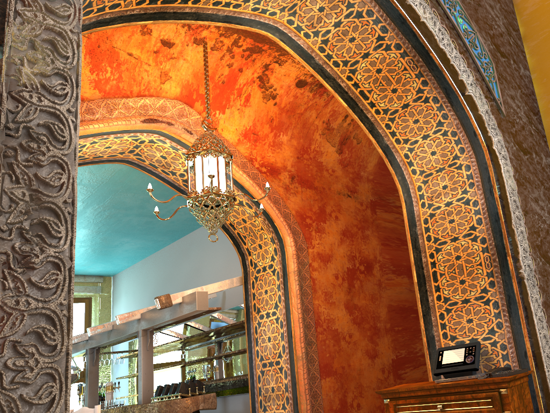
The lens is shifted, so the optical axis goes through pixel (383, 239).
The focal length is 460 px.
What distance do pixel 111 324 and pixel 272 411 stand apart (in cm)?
359

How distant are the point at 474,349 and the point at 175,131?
4.32 m

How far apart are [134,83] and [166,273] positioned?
5.77 meters

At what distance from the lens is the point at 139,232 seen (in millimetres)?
8992

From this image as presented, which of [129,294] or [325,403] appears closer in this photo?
[325,403]

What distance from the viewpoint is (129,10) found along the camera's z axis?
9.85 feet

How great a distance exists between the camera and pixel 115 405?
7694mm

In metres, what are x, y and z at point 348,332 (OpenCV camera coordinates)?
(-0.54, 1.40, 6.93)

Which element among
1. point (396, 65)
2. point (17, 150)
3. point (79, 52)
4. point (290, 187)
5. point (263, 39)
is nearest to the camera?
point (17, 150)

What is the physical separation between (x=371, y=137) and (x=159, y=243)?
22.3 ft

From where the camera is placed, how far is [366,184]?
26.9ft

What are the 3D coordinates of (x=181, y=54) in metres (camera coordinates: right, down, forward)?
(-2.40, -2.14, 5.30)

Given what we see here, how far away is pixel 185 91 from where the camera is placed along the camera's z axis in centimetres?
554

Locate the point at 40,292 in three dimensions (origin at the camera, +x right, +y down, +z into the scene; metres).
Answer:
(-1.03, 0.16, 1.37)

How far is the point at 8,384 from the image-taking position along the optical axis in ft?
4.11

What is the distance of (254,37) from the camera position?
5.43m

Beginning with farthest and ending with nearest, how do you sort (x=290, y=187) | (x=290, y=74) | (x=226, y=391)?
(x=226, y=391) → (x=290, y=187) → (x=290, y=74)

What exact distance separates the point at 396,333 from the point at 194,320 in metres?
4.15

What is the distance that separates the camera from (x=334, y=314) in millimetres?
6803

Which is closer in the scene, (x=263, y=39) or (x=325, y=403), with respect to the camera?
(x=263, y=39)

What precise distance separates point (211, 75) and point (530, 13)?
4566 millimetres

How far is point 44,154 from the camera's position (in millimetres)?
1455

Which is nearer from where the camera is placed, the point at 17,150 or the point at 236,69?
the point at 17,150
